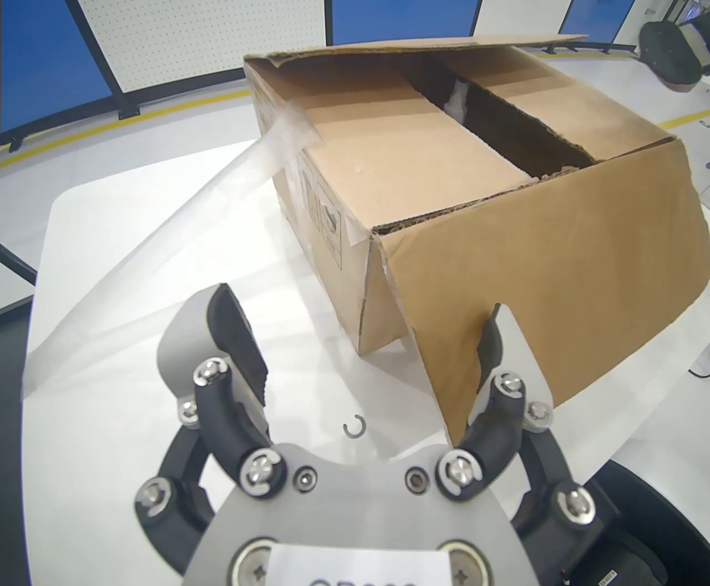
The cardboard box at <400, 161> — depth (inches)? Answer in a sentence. The depth is 6.1 in.
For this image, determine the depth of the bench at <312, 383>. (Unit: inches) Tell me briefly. Depth: 9.5 in.
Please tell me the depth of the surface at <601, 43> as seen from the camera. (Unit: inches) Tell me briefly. 123.6 in from the camera.
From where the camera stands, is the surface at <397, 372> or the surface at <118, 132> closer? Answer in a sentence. That would be the surface at <397, 372>.
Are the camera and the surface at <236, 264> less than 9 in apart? no
